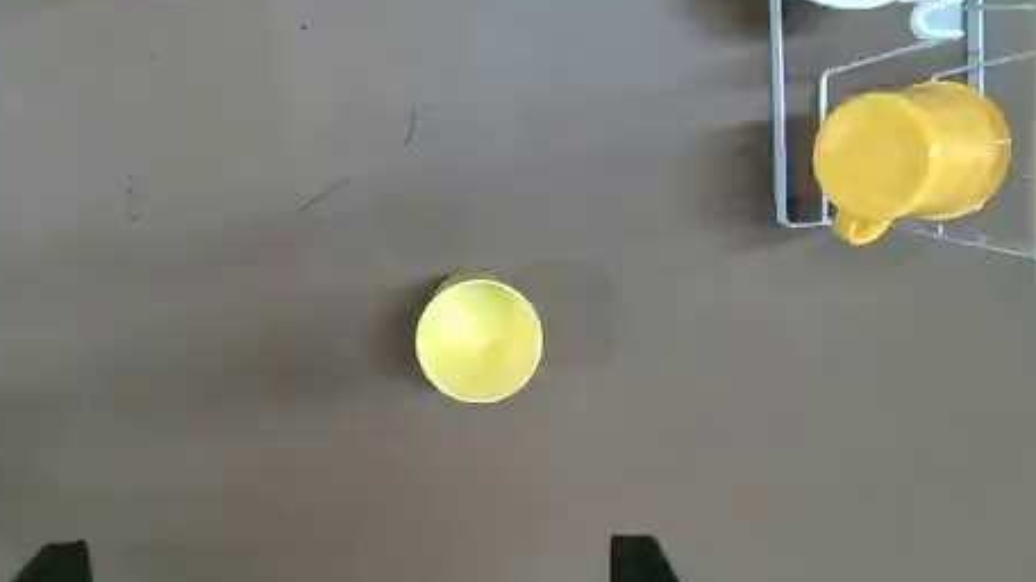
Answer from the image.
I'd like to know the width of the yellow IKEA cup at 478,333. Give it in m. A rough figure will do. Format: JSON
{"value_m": 0.08}
